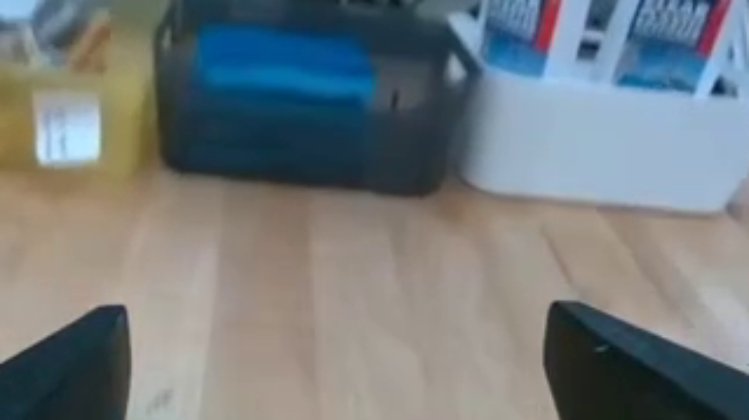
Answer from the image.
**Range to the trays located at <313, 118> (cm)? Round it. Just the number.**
45

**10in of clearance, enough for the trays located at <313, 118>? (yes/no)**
Yes

